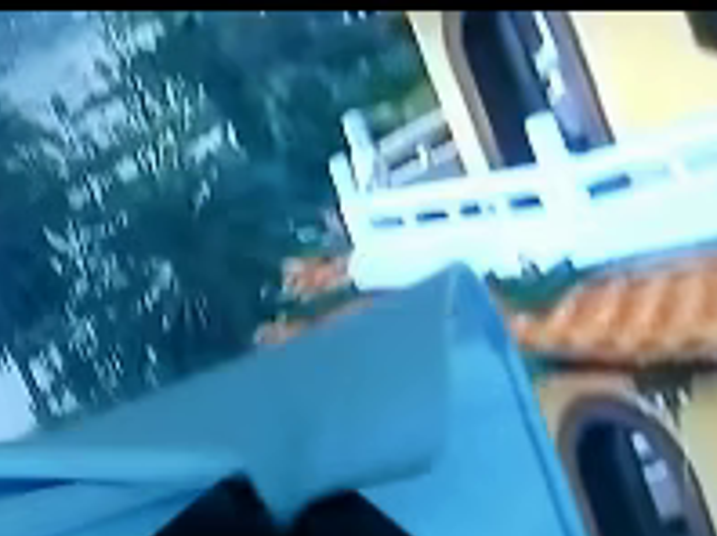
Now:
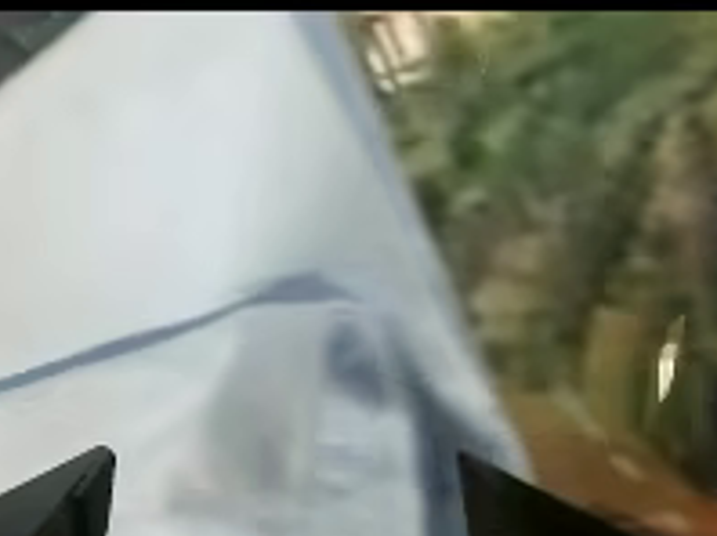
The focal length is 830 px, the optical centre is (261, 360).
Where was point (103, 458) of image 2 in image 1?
on the gripper
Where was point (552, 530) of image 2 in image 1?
on the gripper
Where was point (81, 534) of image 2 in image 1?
on the gripper
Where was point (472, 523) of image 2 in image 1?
on the gripper
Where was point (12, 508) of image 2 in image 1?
on the gripper
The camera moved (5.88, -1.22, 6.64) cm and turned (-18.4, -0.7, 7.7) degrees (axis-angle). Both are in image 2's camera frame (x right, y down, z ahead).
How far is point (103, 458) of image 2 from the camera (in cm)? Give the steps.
In image 1: it moves with the camera, so can't triangulate
Depth by eye ≈ 16.0 cm
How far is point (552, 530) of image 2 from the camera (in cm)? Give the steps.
In image 1: it moves with the camera, so can't triangulate
Depth by eye ≈ 12.7 cm
